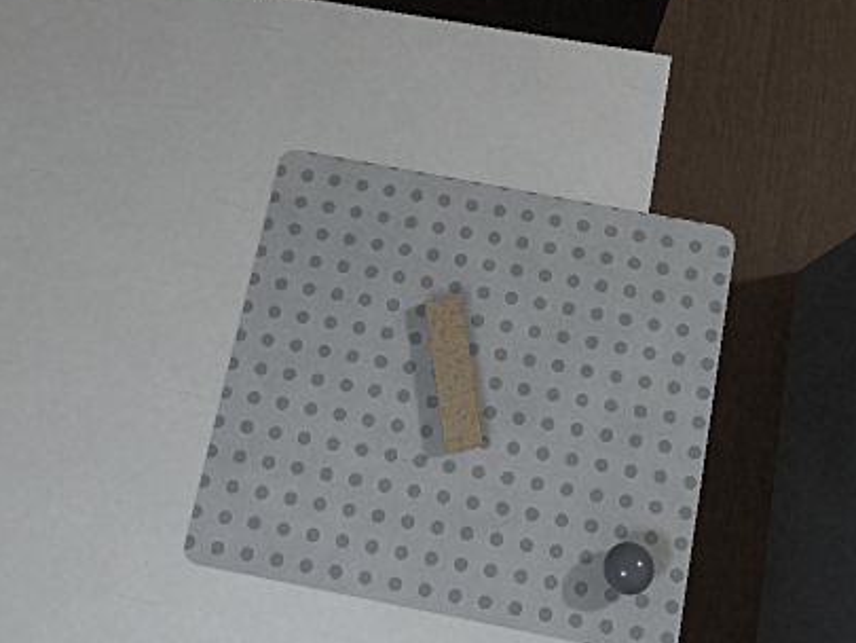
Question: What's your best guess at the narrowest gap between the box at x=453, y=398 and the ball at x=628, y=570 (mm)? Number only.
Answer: 138

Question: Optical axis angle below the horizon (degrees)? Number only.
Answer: 81

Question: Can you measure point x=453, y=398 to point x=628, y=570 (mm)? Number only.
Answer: 204

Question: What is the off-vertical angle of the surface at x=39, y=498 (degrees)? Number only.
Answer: 90

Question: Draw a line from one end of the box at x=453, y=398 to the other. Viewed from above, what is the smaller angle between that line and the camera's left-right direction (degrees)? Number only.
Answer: 82

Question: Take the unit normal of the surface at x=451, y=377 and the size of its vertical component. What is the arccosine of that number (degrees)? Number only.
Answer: 0

